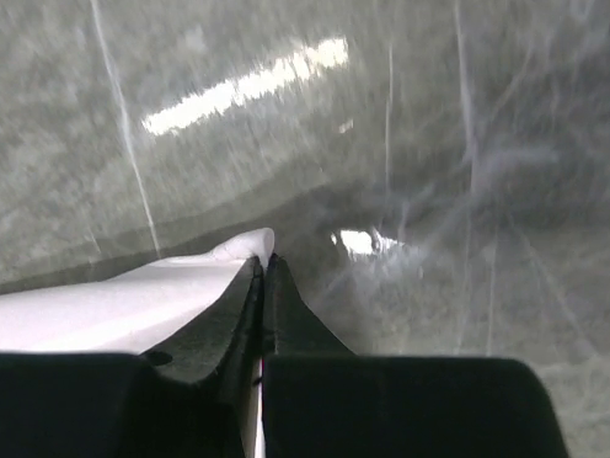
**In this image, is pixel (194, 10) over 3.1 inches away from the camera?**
yep

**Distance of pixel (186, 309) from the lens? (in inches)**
7.4 inches

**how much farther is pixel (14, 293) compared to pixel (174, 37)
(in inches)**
3.3 inches

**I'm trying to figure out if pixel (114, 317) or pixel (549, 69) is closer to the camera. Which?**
pixel (549, 69)

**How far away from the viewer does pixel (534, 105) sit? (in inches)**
5.0 inches

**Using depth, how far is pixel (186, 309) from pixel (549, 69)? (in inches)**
5.7 inches

